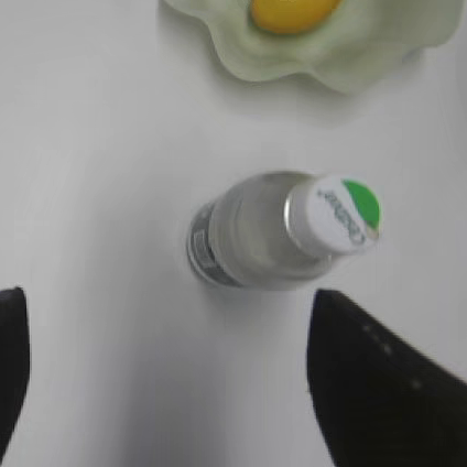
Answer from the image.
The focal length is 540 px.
What is the forward (approach-axis) distance from the jaw tips to the bottle?
4.1 inches.
which way to nudge the arm for the bottle, left or right
Right.
